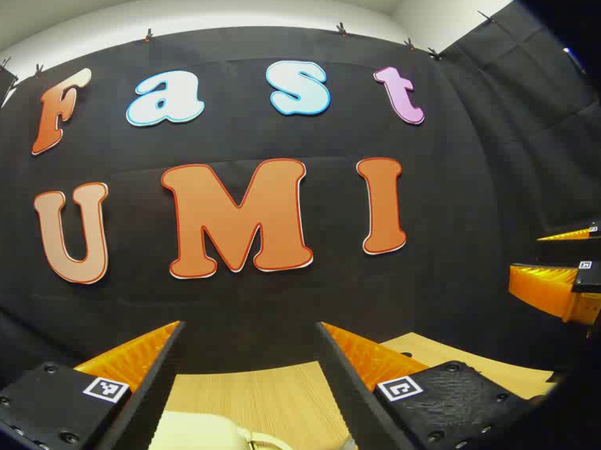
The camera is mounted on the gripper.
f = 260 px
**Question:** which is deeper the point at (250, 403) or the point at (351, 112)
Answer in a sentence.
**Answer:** Out of the point at (250, 403) and the point at (351, 112), the one further from the camera is the point at (351, 112).

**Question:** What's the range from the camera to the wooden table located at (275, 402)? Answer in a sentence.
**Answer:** The wooden table located at (275, 402) has a depth from the camera of 425 millimetres.

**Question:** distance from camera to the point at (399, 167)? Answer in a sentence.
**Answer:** The picture puts the point at (399, 167) at a depth of 659 millimetres.

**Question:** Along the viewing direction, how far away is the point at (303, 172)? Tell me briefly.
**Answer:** The point at (303, 172) is at a depth of 572 millimetres.

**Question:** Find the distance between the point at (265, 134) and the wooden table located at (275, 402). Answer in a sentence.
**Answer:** The segment joining the point at (265, 134) and the wooden table located at (275, 402) has a length of 712 millimetres.

